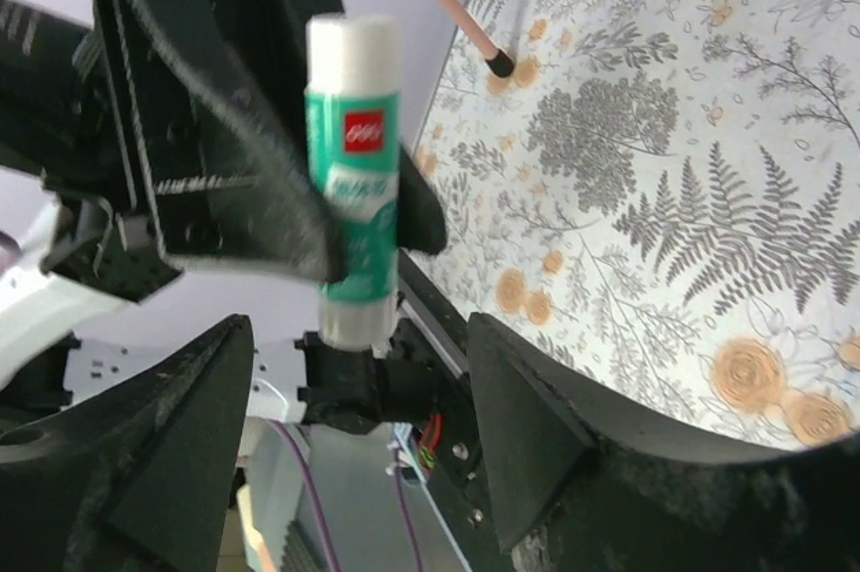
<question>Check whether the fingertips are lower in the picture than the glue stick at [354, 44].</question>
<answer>yes</answer>
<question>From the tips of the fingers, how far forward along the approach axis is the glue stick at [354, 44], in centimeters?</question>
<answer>2.0 centimeters</answer>
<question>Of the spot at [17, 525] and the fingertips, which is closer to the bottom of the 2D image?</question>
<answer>the spot at [17, 525]</answer>
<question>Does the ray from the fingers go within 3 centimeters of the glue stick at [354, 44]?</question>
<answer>no</answer>
